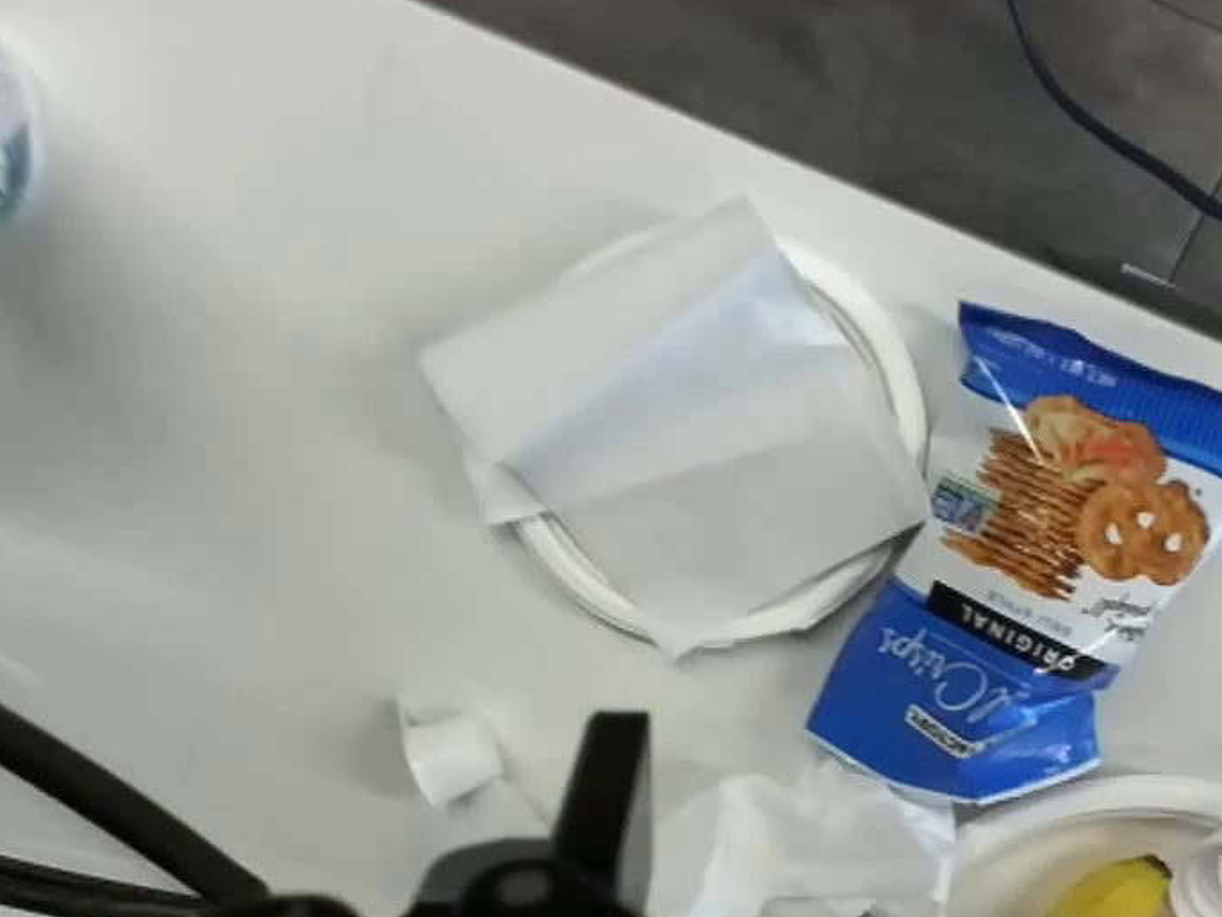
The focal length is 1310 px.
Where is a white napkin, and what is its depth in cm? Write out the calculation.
Location: (694, 436)
Endpoints: (518, 519), (855, 352)
Apparent size = √((855 - 518)² + (519 - 352)²) = 376 px
Actual size ≈ 13.3 cm
Distance = focal length · actual size / apparent size = 1310 · 13.3 / 376 = 46.3 cm
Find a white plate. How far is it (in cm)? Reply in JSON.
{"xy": [896, 352], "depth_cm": 45.8}
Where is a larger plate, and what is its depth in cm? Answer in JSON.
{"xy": [1122, 798], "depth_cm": 50.7}
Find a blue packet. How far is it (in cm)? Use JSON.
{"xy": [1042, 541], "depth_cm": 44.4}
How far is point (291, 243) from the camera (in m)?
0.450
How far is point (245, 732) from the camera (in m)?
0.518
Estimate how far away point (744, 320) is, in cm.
42.5
